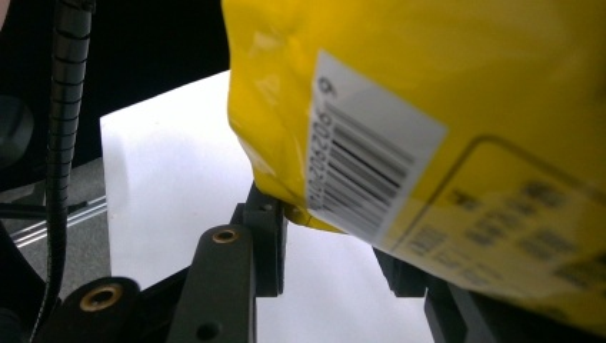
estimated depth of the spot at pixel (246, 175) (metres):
0.269
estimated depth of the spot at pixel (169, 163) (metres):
0.290
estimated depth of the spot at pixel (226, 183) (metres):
0.265
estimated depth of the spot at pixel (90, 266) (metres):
1.010
